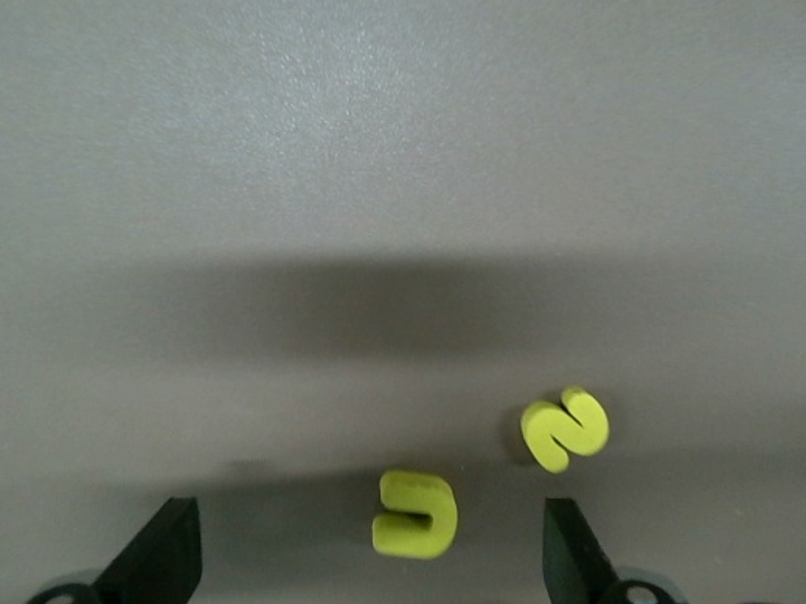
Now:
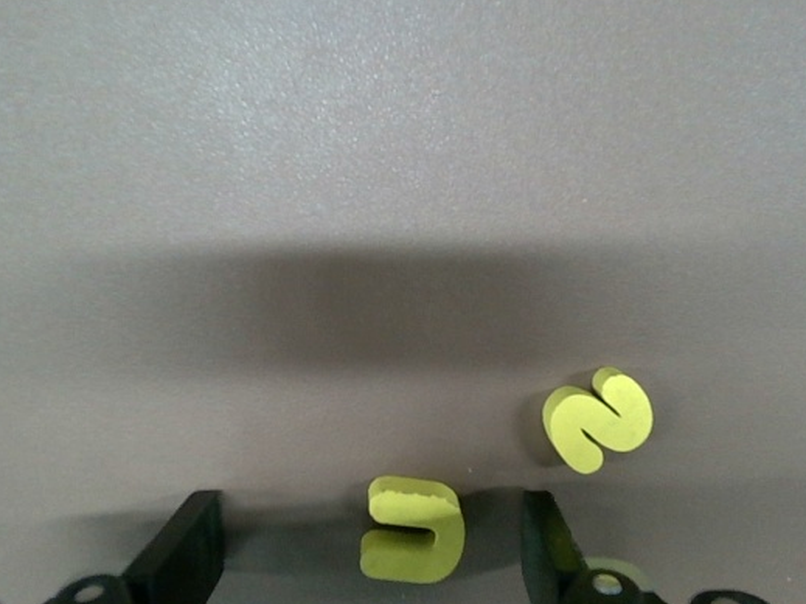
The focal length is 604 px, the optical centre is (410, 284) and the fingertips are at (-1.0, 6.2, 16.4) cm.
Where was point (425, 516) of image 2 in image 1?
[425, 504]
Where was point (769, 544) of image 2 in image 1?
[702, 532]
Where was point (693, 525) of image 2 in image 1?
[640, 515]
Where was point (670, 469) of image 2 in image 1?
[621, 468]
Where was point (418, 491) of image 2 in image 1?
[420, 483]
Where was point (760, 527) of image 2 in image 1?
[695, 518]
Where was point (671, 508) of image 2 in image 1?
[622, 500]
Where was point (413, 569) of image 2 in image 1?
[415, 547]
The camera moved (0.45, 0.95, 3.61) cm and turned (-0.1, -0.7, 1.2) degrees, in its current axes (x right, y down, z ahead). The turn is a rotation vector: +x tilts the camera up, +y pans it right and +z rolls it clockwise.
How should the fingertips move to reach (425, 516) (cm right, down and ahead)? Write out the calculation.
Same point in image 1: (425, 504)
Lens distortion: small
Without the rotation = (425, 504) rotated by (0.1, 0.7, -1.2) degrees = (437, 502)
Shift in y = 502 - 516 = -14 px
Pixels from centre = 502 - 284 = 218 px
Depth = (focal length × move down - pixels from centre × move ahead) / shift = (604 × 0.95 - 218 × 3.61) / (-14) = (573.8 - 786.98) / (-14) = -213.18 / (-14) = 15.2 cm
Right of the camera = (x - centre x) × depth / focal length = (425 - 410) × 15.2 / 604 = 0.4 cm
Down from the camera = (y - centre y) × depth / focal length = (516 - 284) × 15.2 / 604 = 5.8 cm
From the fingertips = (right, down, depth) - fingertips = (0.4, 5.8, 15.2) - (-1.0, 6.2, 16.4) = (1.4, -0.4, -1.2) cm
Between the fingers? yes
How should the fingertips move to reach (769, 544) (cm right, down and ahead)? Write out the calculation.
Same point in image 1: (702, 532)
Lens distortion: small
Without the rotation = (702, 532) rotated by (0.1, 0.7, -1.2) degrees = (716, 526)
Shift in x = 716 - 769 = -53 px
Pixels from centre = 716 - 410 = 306 px
Depth = (focal length × move right - pixels from centre × move ahead) / shift = (604 × 0.45 - 306 × 3.61) / (-53) = (271.8 - 1104.66) / (-53) = -832.86 / (-53) = 15.7 cm
Right of the camera ≈ 9.5 cm
Down from the camera ≈ 6.8 cm
From the fingertips = (right, down, depth) - fingertips = (9.5, 6.8, 15.7) - (-1.0, 6.2, 16.4) = (10.5, 0.6, -0.7) cm
Between the fingers? no
